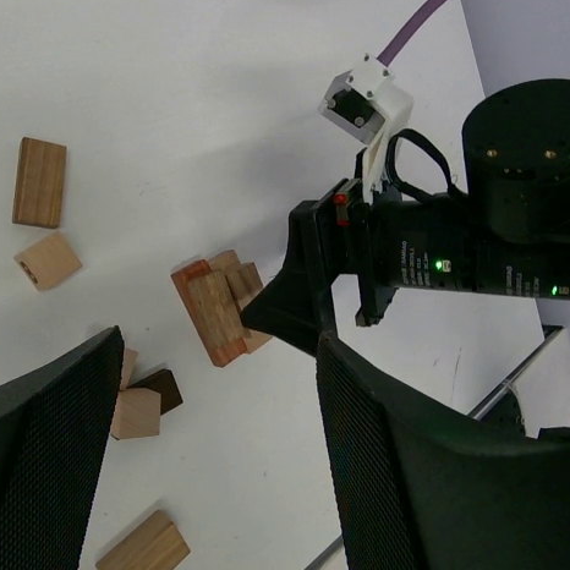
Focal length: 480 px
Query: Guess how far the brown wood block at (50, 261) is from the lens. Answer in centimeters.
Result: 32.1 cm.
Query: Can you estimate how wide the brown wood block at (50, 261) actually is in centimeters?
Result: 3.5 cm.
